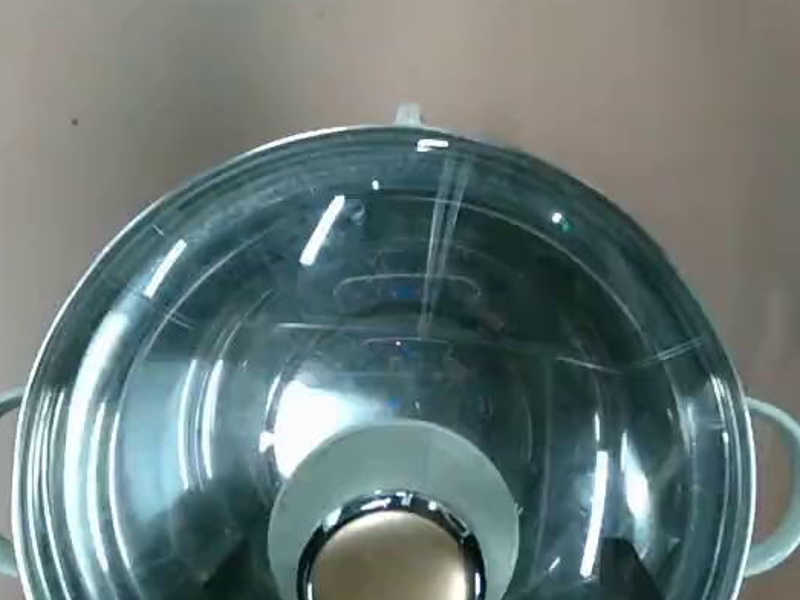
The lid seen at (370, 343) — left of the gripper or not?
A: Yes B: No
A
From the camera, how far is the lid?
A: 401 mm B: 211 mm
B
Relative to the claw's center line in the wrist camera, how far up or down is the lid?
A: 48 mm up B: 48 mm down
A
